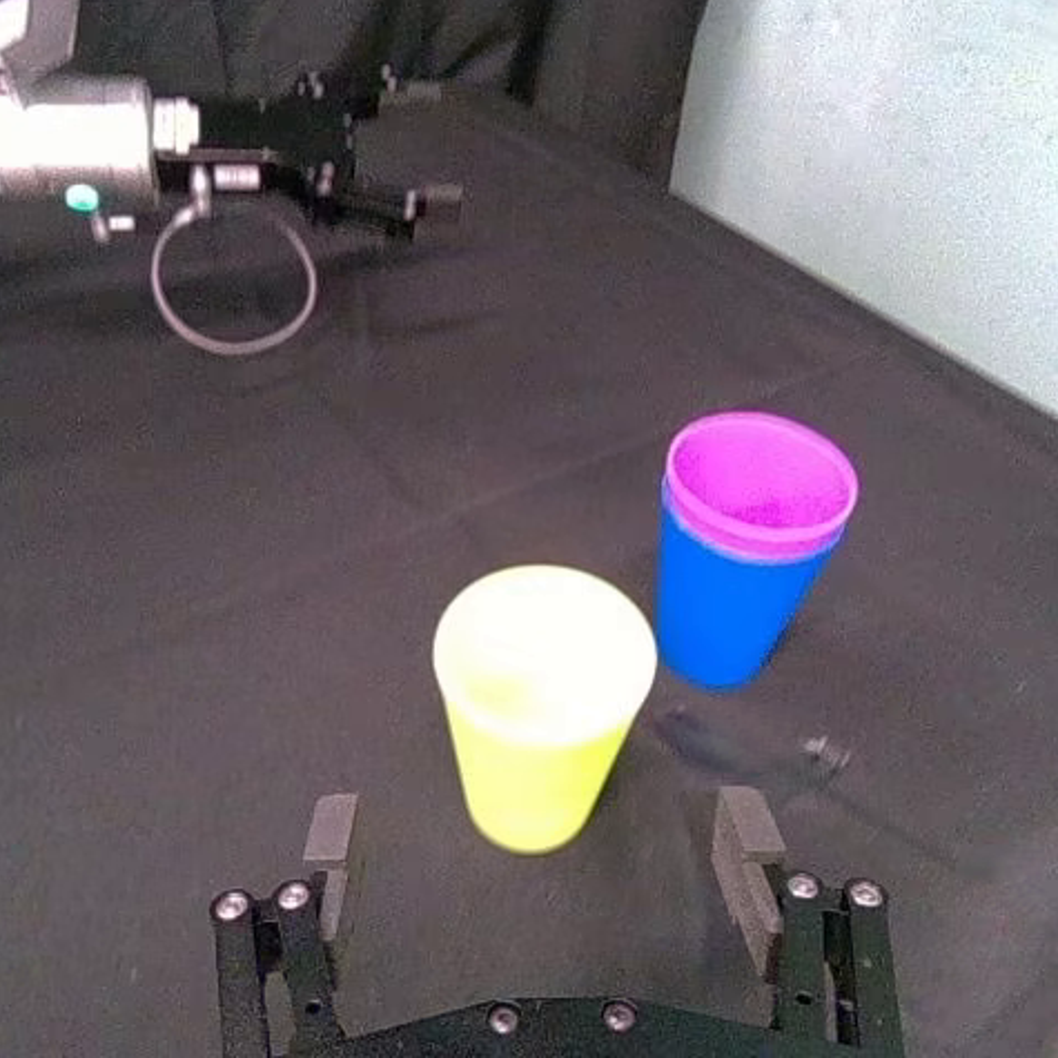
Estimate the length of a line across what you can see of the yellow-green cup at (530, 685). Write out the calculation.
True span ~ 8.7 cm
Opposite edges: (470, 811), (583, 574)
Span in the image = sqrt((583 - 470)**2 + (811 - 574)**2) = 263 px
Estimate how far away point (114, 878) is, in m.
0.286
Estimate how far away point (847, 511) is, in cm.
28.5
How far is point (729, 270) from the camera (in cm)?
60.5
